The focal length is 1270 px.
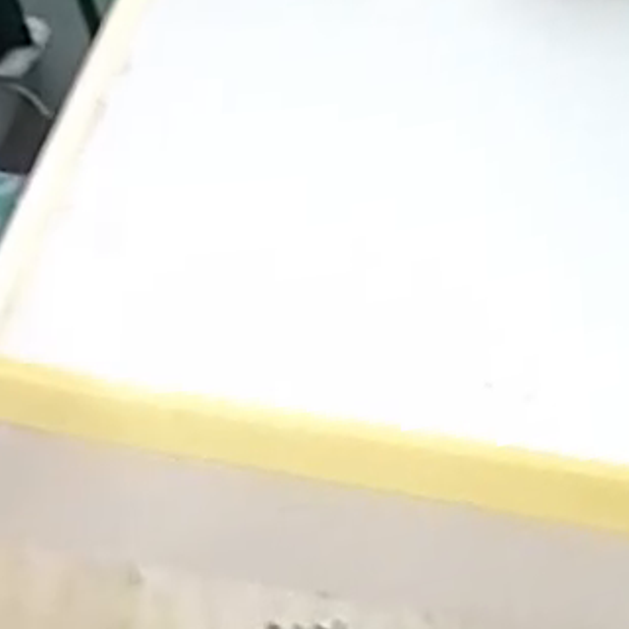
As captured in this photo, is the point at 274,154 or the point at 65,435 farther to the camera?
the point at 274,154

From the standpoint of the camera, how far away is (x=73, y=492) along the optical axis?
27.1cm

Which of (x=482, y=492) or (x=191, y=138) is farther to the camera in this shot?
(x=191, y=138)

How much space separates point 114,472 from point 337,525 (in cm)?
4.9

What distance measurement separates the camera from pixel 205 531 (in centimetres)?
26.5

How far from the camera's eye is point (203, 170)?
0.52 meters

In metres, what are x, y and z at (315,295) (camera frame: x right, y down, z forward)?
(0.001, -0.008, 0.535)

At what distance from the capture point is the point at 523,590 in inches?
9.90

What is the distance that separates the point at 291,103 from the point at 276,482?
0.24 meters

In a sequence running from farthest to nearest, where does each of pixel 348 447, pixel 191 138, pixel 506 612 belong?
pixel 191 138, pixel 348 447, pixel 506 612

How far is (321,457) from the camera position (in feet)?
0.91

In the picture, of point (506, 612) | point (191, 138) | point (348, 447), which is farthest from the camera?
point (191, 138)

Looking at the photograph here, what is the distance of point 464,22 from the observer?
0.43m

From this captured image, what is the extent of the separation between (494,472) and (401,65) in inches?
8.72

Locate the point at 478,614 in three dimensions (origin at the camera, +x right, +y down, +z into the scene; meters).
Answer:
(0.032, 0.058, 0.248)

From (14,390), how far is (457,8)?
0.21 meters

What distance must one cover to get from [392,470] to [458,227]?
9.20 inches

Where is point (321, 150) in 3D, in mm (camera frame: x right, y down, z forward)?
(3, -65, 498)

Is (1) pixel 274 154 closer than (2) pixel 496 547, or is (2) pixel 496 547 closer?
(2) pixel 496 547

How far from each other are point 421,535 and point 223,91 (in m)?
0.27

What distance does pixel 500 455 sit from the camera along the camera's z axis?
0.27m

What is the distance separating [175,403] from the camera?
283mm

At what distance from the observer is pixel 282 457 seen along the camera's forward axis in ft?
0.91
